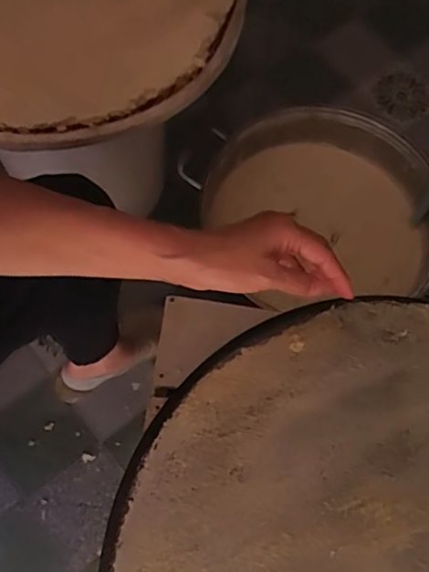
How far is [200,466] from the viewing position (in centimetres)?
43.7

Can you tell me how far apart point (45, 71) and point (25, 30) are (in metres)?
0.073

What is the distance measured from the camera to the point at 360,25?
1.297 meters

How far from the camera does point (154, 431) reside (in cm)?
46.0

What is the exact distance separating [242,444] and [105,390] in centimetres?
49.8

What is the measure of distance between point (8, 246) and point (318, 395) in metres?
0.279

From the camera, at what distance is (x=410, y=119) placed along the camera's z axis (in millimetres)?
1203

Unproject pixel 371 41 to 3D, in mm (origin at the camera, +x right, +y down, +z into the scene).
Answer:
(369, -551, 1289)

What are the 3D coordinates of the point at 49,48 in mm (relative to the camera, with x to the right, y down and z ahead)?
(-193, -276, 693)

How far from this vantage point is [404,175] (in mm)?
871

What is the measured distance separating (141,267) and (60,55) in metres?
0.396

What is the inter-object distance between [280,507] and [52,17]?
2.071 ft

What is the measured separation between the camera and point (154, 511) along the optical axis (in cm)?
42.2

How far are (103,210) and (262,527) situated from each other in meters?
0.277

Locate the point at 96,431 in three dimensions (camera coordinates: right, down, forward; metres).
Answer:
(-0.189, 0.243, 0.871)

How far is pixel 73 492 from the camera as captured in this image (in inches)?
32.58

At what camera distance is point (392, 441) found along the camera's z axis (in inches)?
17.43

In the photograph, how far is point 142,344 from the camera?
2.948ft
